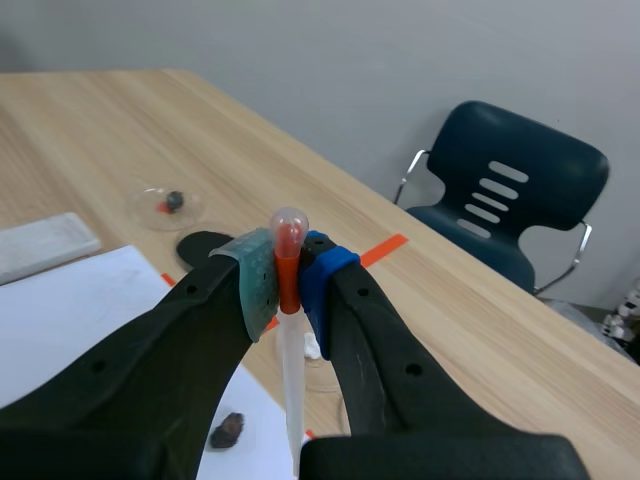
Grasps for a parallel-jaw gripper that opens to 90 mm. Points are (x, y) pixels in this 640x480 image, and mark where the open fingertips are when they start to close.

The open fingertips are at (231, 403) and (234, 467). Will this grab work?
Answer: Yes

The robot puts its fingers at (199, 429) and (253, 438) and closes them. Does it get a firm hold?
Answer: Yes

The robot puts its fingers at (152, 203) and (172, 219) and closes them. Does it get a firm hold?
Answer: No

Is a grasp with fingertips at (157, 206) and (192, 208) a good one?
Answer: Yes

